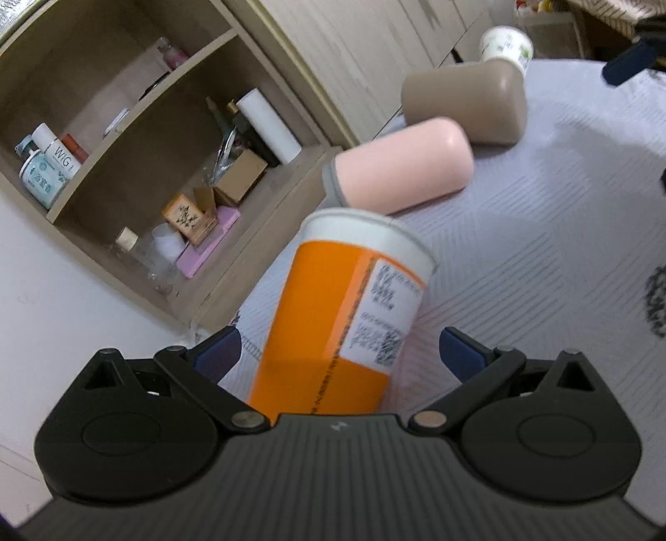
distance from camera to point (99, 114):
50.4 centimetres.
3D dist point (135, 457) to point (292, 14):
61.2 centimetres.
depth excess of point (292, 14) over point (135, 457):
39.0 centimetres.
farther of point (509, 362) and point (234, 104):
Point (234, 104).
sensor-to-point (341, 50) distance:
51.4 centimetres.
